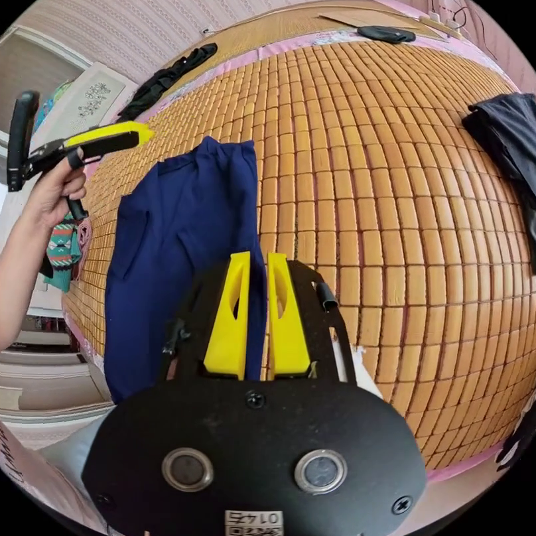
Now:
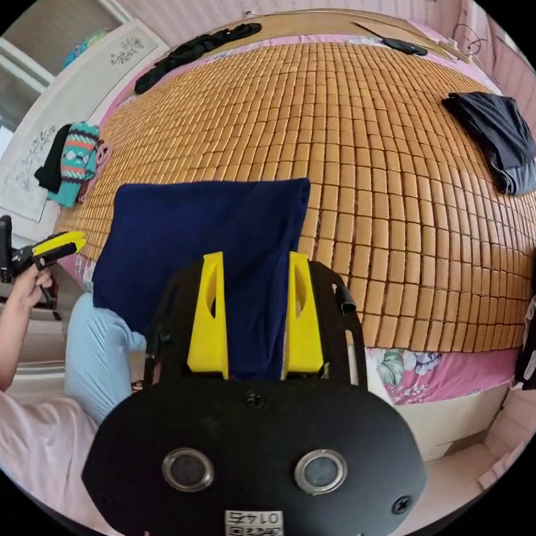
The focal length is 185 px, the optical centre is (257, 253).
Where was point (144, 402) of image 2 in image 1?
on the gripper
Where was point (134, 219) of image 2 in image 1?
[120, 329]
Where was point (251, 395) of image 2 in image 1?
on the gripper
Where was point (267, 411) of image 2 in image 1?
on the gripper
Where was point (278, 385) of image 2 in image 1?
on the gripper
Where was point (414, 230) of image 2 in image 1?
[404, 388]
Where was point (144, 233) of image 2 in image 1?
[130, 347]
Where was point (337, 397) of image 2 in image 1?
on the gripper
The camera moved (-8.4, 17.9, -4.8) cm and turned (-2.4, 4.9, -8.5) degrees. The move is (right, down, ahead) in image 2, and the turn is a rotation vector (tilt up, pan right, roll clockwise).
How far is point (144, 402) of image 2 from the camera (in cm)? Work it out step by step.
In image 1: it moves with the camera, so can't triangulate
Depth by eye ≈ 3.9 cm
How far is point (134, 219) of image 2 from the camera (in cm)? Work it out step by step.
In image 1: (120, 329)
Lens distortion: too large to triangulate
Depth by eye ≈ 35.0 cm
